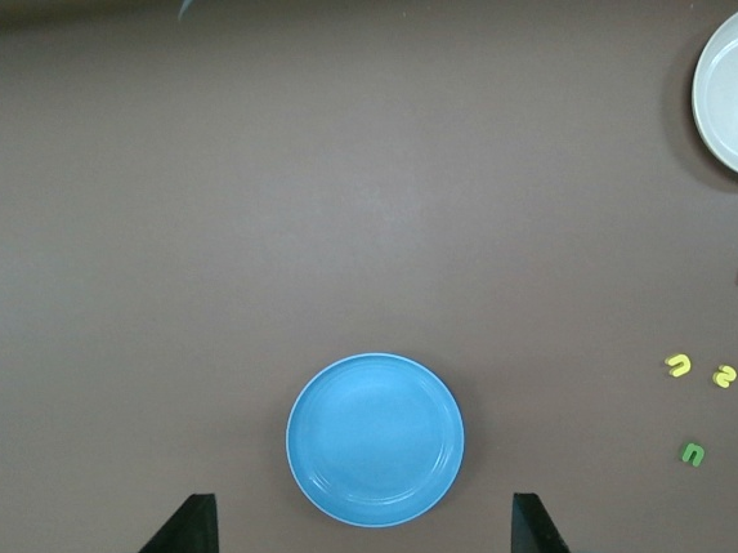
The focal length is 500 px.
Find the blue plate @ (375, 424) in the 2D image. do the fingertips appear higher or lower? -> lower
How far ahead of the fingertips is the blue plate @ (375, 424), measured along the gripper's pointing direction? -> 40.2 cm
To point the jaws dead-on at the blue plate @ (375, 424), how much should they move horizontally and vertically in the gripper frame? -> left: 1.6 cm / down: 9.9 cm
